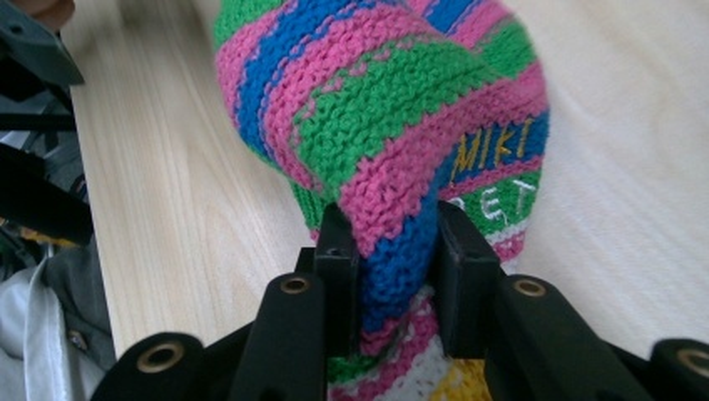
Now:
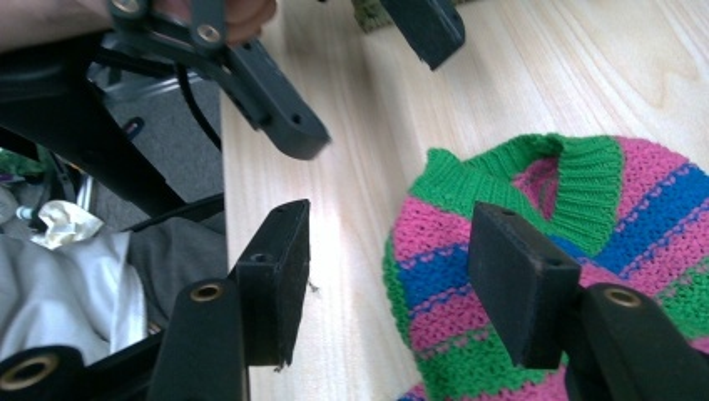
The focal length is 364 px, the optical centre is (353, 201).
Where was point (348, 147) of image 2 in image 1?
[187, 88]
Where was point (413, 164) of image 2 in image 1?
hidden
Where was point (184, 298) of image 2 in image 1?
on the gripper
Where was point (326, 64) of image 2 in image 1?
[161, 24]
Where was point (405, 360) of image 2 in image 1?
[255, 256]
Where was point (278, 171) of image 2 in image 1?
[128, 131]
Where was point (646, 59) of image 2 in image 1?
out of view
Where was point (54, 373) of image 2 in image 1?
on the gripper
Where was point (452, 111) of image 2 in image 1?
hidden
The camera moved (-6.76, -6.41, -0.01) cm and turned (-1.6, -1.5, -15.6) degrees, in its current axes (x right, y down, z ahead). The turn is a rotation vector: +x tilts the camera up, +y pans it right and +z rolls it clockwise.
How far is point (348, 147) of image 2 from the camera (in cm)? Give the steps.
Same point in image 1: (187, 88)
Lens distortion: small
Without the rotation = (187, 88) rotated by (1.6, 1.5, 15.6) degrees = (234, 39)
Shift in x = 234 - 348 = -114 px
Pixels from centre = 234 - 353 = -119 px
Depth = (focal length * move right - pixels from centre * move ahead) / shift = (364 * (-6.76) - (-119) * (-0.01)) / (-114) = (-2460.64 - 1.19) / (-114) = -2461.83 / (-114) = 21.6 cm
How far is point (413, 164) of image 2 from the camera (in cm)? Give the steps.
Same point in image 1: hidden, so can't triangulate
Depth by eye: about 20.0 cm
